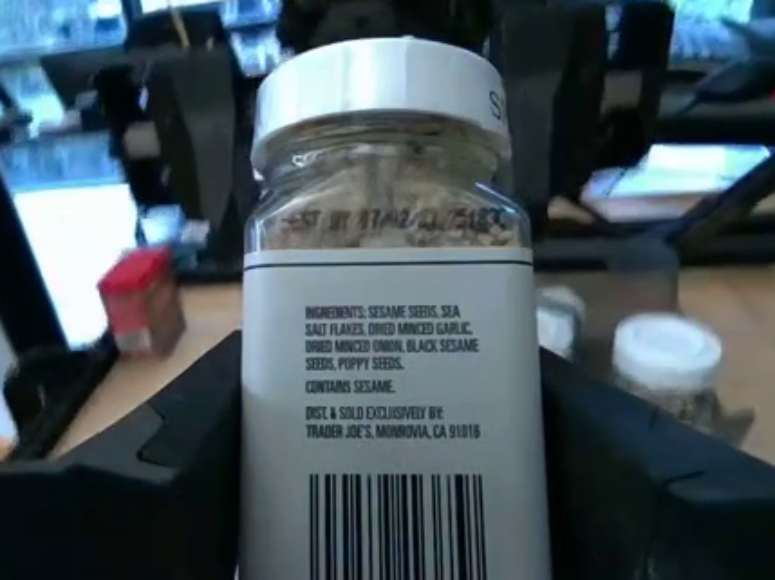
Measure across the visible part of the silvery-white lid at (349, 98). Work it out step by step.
Actual span ≈ 4.0 cm
Endpoints: (257, 111), (501, 79)
Span in the image = √((501 − 257)² + (111 − 79)²) = 246 px
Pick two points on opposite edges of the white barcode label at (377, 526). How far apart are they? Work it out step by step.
Actual span ≈ 2.3 cm
Endpoints: (309, 526), (485, 526)
Span in the image = 485 − 309 = 176 px
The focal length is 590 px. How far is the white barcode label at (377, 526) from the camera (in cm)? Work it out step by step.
Distance = focal length × actual span ÷ span in the image = 590 × 2.3 ÷ 176 = 7.7 cm
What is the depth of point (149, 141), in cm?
20.2
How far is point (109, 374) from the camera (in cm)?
50.1
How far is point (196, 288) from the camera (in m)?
0.618
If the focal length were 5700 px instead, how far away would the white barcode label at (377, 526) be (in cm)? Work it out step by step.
Distance = focal length × actual span ÷ span in the image = 5700 × 2.3 ÷ 176 = 74.5 cm
